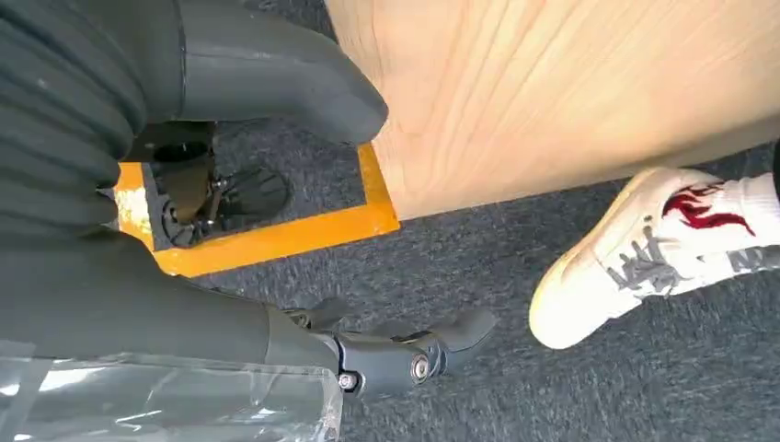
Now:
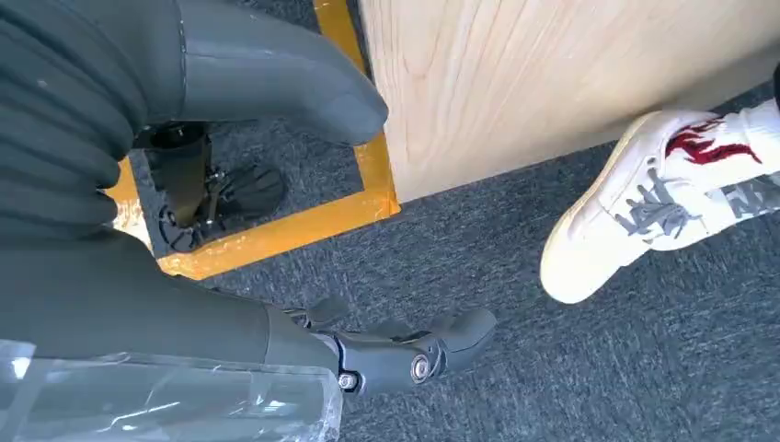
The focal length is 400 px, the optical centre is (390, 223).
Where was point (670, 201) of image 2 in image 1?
[662, 261]
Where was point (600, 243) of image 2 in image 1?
[591, 293]
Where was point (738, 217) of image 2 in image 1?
[736, 271]
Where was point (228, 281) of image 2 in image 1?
[224, 280]
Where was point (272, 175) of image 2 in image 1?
[276, 180]
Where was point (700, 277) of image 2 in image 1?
[692, 324]
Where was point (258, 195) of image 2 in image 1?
[261, 199]
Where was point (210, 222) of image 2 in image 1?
[211, 222]
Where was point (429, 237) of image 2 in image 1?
[425, 256]
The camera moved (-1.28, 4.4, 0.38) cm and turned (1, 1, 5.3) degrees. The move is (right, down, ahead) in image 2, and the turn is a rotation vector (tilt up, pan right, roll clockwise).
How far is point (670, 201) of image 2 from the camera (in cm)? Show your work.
Match in image 1: (662, 261)
Lens distortion: small
With the camera's turn undone = (662, 261) rotated by (-1, -1, -5.3) degrees = (655, 243)
Disparity in y = 243 - 201 = 42 px
Pixels from centre = 243 - 223 = 20 px
Depth = (focal length · move down - pixels from centre · move ahead) / disparity = (400 · 4.4 - 20 · 0.38) / 42 = (1760 - 7.6) / 42 = 1752.4 / 42 = 41.7 cm
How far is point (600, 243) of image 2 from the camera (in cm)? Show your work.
Match in image 1: (591, 293)
Lens distortion: small
With the camera's turn undone = (591, 293) rotated by (-1, -1, -5.3) degrees = (589, 281)
Disparity in y = 281 - 243 = 38 px
Pixels from centre = 281 - 223 = 58 px
Depth = (focal length · move down - pixels from centre · move ahead) / disparity = (400 · 4.4 - 58 · 0.38) / 38 = (1760 - 22.04) / 38 = 1737.96 / 38 = 45.7 cm
